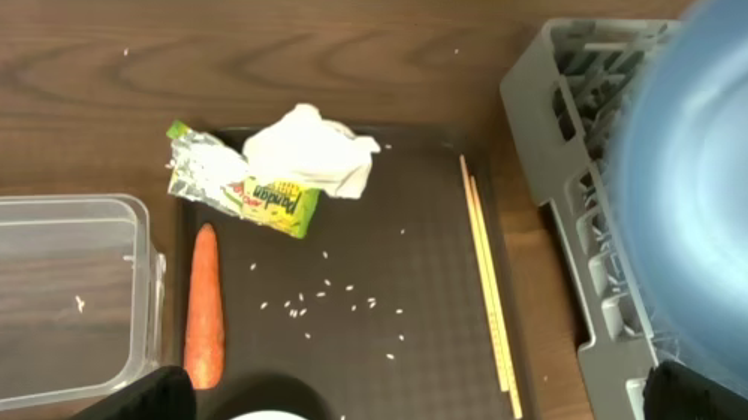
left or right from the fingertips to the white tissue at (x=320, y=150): left
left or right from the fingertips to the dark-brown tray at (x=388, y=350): left
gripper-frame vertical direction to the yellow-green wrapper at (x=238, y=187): down
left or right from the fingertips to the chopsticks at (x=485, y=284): right
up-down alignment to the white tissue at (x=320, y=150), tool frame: down 2.8 in
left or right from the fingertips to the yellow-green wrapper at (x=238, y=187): left
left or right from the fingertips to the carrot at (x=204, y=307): left
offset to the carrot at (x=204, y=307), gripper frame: left 6.8 in, down 6.4 in, forward 9.6 in
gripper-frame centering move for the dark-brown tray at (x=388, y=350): left 1.1 in, down 8.9 in
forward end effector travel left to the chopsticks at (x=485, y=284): 12.9 in
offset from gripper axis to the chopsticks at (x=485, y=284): right 2.5 in, down 7.8 in
